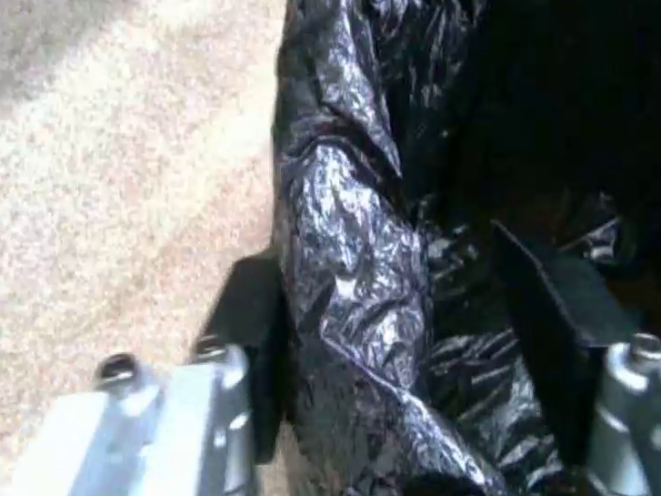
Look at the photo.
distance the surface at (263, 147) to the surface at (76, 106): 0.126 m
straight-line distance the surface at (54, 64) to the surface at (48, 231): 0.090 m
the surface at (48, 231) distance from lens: 0.299 m
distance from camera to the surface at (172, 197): 0.315 m
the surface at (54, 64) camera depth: 0.319 m
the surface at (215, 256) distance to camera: 0.311 m
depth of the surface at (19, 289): 0.290 m
